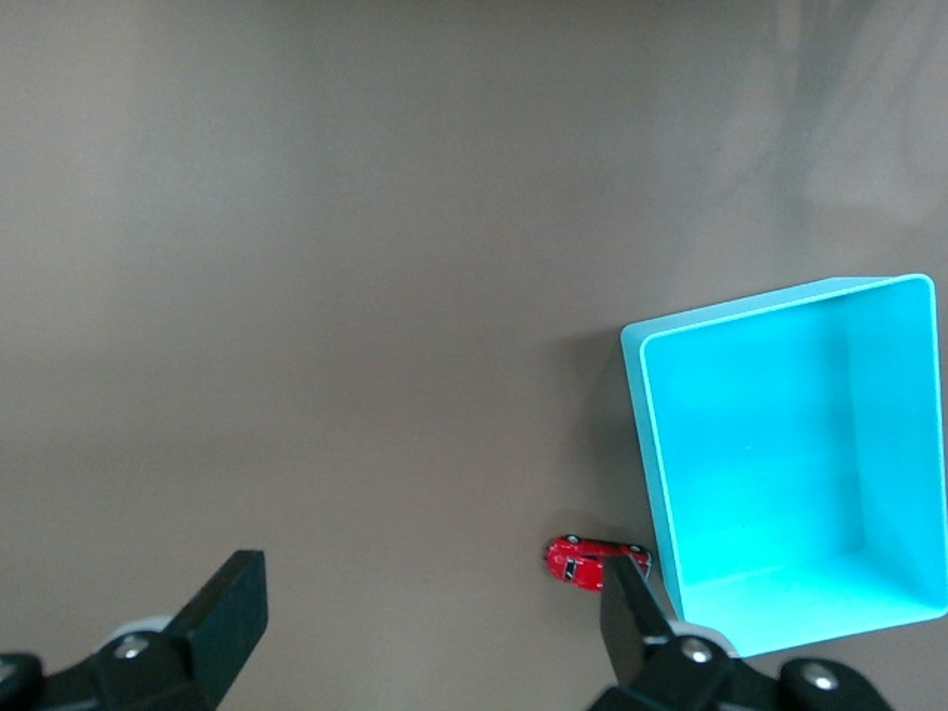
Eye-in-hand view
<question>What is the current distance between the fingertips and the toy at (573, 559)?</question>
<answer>About 44.0 centimetres.</answer>
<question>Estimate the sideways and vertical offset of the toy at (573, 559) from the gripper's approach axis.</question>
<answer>Right 11.0 centimetres, then down 18.6 centimetres.</answer>
